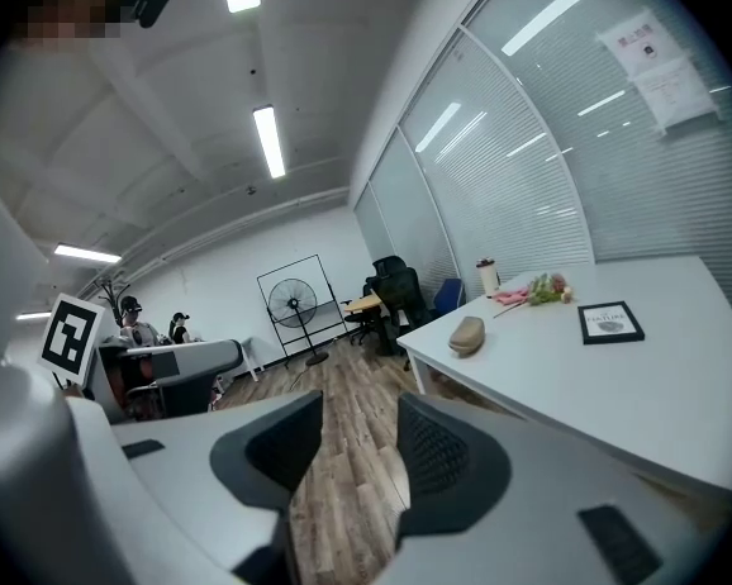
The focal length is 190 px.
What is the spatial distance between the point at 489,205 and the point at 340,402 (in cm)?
206.5

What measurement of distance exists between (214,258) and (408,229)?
11.921 ft

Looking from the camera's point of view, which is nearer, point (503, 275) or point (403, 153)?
point (503, 275)

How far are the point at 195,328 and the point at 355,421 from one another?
379.2 cm

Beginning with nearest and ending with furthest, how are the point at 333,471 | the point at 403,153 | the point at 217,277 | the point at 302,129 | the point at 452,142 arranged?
the point at 333,471 < the point at 452,142 < the point at 403,153 < the point at 302,129 < the point at 217,277

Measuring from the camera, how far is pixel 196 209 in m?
2.67

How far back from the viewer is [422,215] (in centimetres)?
185.0

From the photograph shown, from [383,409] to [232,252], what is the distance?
3.75 metres

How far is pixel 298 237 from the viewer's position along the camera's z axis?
138.23 inches

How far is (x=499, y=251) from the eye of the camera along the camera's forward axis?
3.880ft

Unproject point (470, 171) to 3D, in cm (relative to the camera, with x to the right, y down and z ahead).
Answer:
(73.9, -85.8, 114.0)

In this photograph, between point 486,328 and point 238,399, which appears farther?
point 238,399

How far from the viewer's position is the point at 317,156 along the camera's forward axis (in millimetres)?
2917

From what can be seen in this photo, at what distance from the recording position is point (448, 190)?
1399 mm

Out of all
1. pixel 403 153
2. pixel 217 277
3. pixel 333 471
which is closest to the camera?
pixel 333 471

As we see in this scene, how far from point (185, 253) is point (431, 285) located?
4562mm

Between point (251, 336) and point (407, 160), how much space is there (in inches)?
147.66

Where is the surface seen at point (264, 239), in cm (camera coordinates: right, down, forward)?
(-196.8, -103.6, 337.7)

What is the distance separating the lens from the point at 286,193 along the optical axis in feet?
10.86

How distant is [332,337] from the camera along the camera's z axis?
350.9 centimetres

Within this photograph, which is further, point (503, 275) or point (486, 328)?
point (503, 275)

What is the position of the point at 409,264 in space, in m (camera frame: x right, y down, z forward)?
(0.572, -0.375, 2.463)

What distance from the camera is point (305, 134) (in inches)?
92.14
